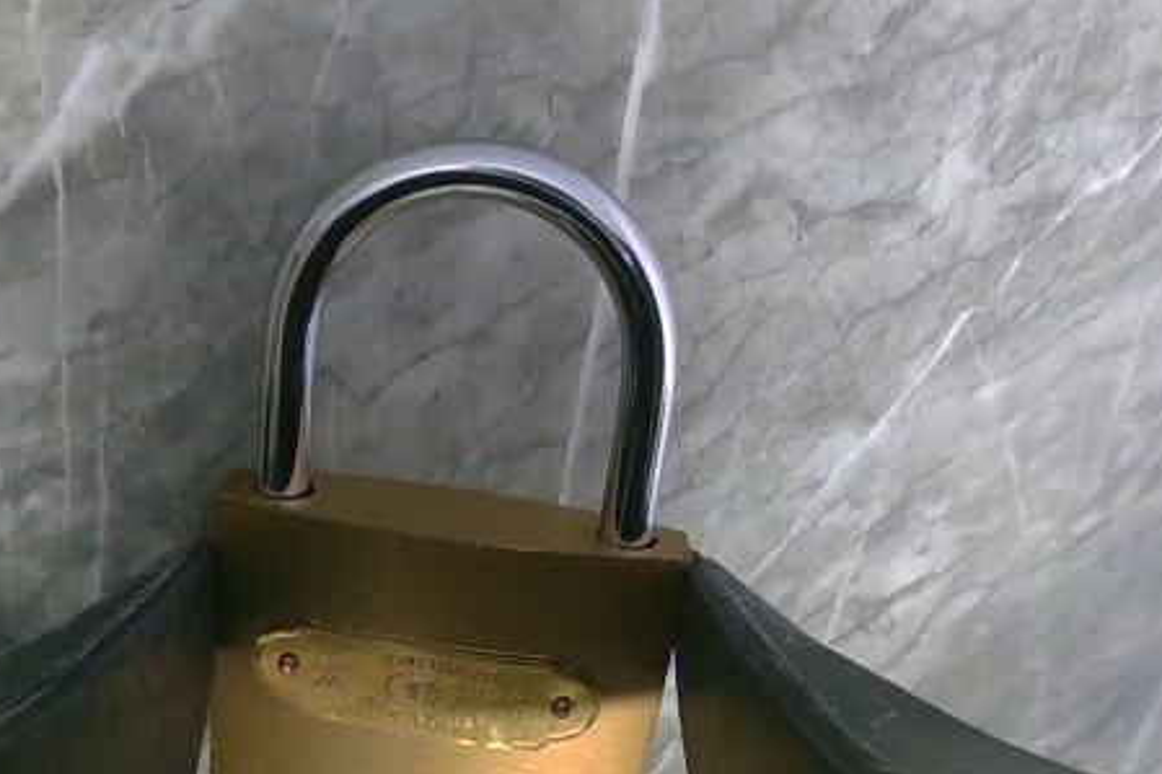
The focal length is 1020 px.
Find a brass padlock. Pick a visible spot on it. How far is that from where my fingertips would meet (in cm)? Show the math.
Where the fingertips would meet: pixel (453, 574), depth: about 14.9 cm
Brass padlock: pixel (441, 661), depth: about 14.1 cm
Ahead = object depth - fingertip depth = 14.1 - 14.9 = -0.8 cm
Right of the fingertips: about -0.1 cm
Down from the fingertips: about 1.1 cm
Straight-line distance = sqrt(ahead^2 + right^2 + down^2) = sqrt((-0.8)^2 + (-0.1)^2 + 1.1^2) = 1.4 cm
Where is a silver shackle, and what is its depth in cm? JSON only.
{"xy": [516, 177], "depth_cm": 11.6}
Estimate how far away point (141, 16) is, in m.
0.121
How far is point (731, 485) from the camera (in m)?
0.191
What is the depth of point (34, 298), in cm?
12.9
